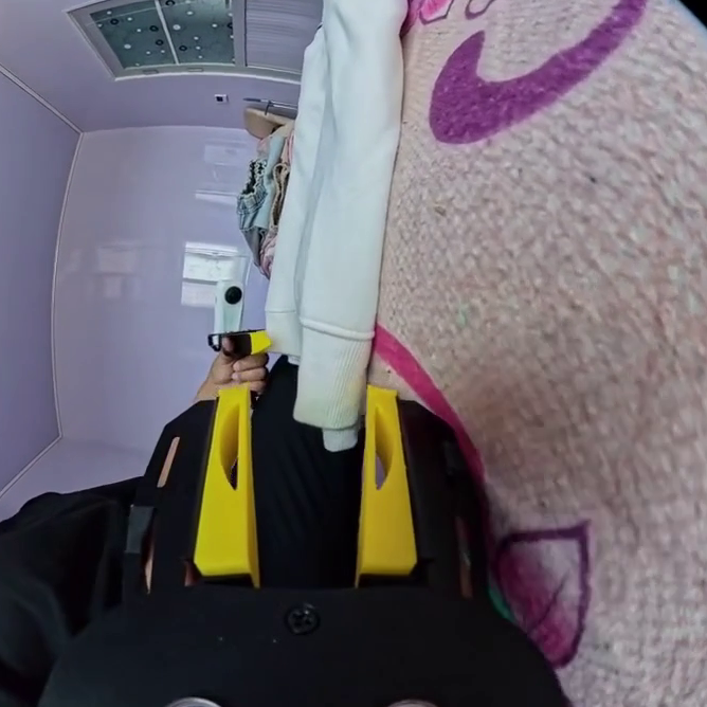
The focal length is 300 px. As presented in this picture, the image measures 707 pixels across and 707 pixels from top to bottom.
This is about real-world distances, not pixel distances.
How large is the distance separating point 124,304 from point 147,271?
362 millimetres

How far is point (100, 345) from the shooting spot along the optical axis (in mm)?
2096

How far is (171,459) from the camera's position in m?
0.074

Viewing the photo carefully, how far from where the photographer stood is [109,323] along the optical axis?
2.101 m

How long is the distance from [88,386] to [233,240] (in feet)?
6.396

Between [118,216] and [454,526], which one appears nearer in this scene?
[454,526]

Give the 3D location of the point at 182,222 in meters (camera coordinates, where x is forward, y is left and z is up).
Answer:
(2.165, 1.399, 1.155)

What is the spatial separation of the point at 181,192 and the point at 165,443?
283.9 cm

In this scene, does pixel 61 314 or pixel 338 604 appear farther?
pixel 61 314

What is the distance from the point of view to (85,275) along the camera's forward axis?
1950mm

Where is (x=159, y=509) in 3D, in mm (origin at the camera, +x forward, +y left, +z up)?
(59, 49, -39)

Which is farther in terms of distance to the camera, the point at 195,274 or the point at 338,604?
the point at 195,274

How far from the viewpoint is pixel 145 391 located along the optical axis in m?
2.303

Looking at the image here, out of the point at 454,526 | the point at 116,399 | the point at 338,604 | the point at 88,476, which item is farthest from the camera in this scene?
the point at 116,399

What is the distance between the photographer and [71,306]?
194.0 cm

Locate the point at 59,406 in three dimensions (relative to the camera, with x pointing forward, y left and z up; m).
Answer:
(2.009, 2.891, -0.438)

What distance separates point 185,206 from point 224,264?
62.8 cm

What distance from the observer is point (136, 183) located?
1.962 meters

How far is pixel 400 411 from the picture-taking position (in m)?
0.103

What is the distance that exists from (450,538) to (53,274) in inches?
131.28

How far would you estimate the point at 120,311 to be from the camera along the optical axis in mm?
2119

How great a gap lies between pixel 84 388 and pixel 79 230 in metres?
1.508

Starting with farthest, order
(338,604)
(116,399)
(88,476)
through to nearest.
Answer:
1. (116,399)
2. (88,476)
3. (338,604)
